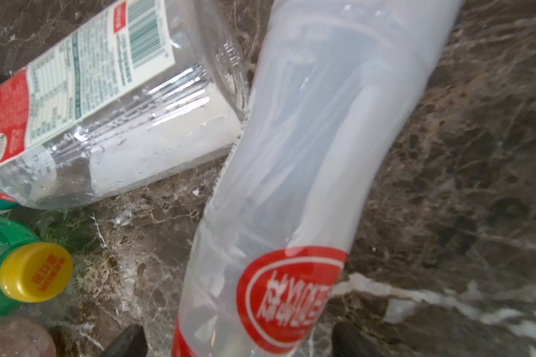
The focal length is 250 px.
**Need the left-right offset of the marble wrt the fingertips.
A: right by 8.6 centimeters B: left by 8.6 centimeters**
A: right by 8.6 centimeters

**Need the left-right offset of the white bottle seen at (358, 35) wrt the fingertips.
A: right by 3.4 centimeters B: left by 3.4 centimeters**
A: right by 3.4 centimeters

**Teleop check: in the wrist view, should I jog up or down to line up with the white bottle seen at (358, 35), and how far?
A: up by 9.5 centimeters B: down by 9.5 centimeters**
A: up by 9.5 centimeters

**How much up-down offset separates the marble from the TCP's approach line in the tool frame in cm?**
Up by 1.6 centimeters.

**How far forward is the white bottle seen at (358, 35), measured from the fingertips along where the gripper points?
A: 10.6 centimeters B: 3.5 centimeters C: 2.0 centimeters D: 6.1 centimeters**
C: 2.0 centimeters

